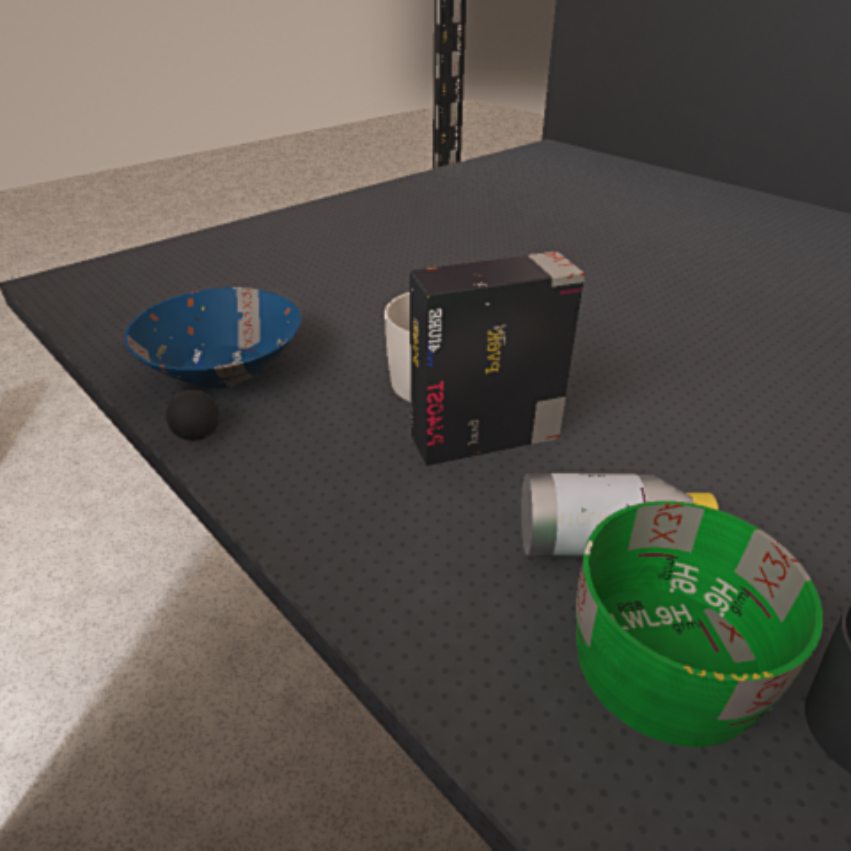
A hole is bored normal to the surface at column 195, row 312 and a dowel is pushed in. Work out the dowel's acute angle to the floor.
41°
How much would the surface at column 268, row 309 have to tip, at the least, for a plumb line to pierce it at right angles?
51°
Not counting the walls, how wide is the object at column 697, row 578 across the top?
0.106 m
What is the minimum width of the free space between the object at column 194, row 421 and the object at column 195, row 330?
0.014 m
